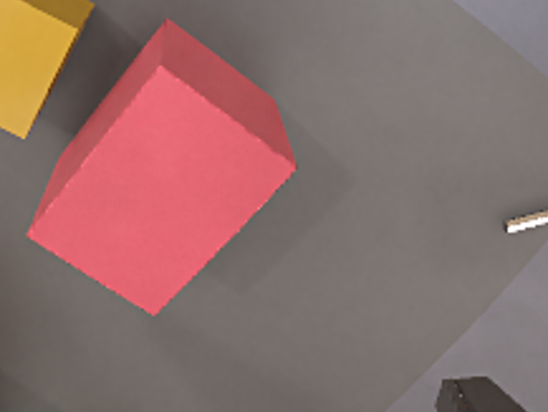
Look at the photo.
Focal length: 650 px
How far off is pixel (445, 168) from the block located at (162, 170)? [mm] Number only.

83

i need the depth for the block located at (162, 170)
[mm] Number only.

119

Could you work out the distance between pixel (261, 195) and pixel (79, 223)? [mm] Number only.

36

